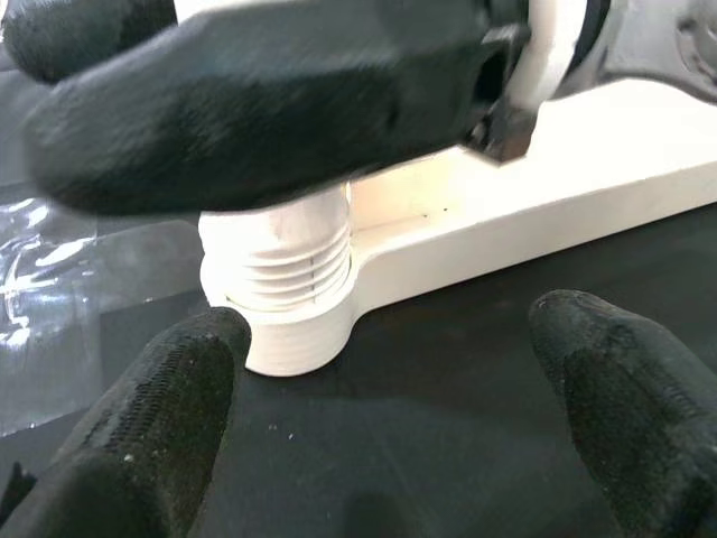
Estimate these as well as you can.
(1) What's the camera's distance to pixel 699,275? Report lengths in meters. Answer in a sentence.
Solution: The camera sees pixel 699,275 at a depth of 0.221 m.
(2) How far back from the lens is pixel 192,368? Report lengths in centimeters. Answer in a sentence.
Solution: The estimated depth of pixel 192,368 from the camera is 7.4 cm.
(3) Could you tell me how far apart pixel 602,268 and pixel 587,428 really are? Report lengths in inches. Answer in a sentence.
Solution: The segment joining pixel 602,268 and pixel 587,428 has a length of 6.5 in.
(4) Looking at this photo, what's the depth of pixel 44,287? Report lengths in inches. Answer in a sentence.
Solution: The distance from the camera to pixel 44,287 is 7.9 in.
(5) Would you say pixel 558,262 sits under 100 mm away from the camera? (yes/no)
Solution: no
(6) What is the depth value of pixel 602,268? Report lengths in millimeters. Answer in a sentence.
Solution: Pixel 602,268 is at a depth of 221 mm.
